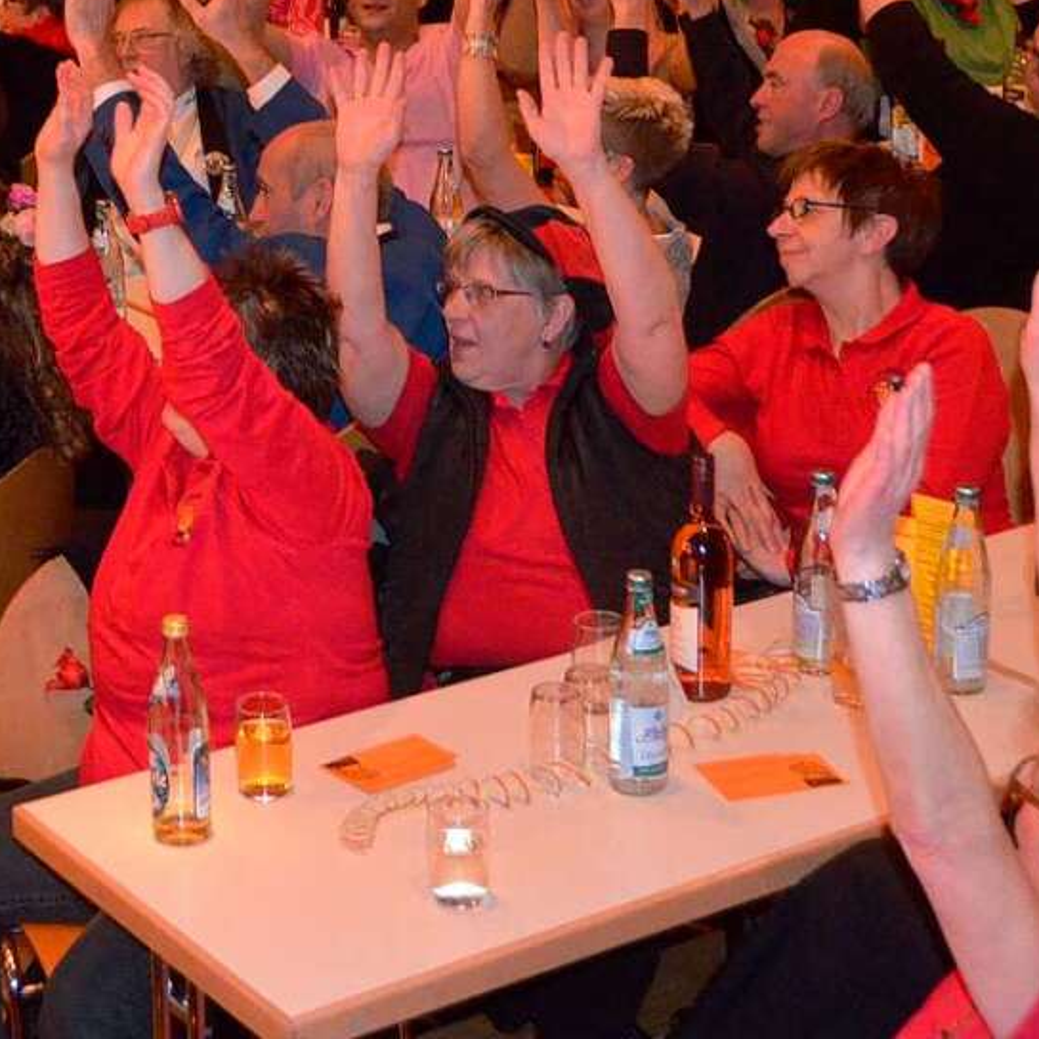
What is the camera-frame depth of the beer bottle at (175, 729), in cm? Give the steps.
Edges: (180, 615), (178, 845)
Real span across the line of sight ~ 26.3 cm
Apparent span = sqrt((180 - 178)**2 + (845 - 615)**2) = 230 px
Focal length ~ 2370 px
Distance = focal length * real span / apparent span = 2370 * 26.3 / 230 = 271.0 cm
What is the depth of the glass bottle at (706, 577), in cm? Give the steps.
Edges: (705, 453), (698, 700)
Real span across the line of sight ~ 32.2 cm
Apparent span = sqrt((705 - 698)**2 + (700 - 453)**2) = 247 px
Distance = focal length * real span / apparent span = 2370 * 32.2 / 247 = 309.0 cm
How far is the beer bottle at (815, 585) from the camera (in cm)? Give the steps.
Edges: (815, 472), (815, 673)
Real span across the line of sight ~ 26.7 cm
Apparent span = 673 - 472 = 201 px
Distance = focal length * real span / apparent span = 2370 * 26.7 / 201 = 314.8 cm
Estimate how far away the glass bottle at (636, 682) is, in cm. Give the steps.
Edges: (640, 570), (638, 794)
Real span across the line of sight ~ 26.4 cm
Apparent span = sqrt((640 - 638)**2 + (794 - 570)**2) = 224 px
Distance = focal length * real span / apparent span = 2370 * 26.4 / 224 = 279.3 cm
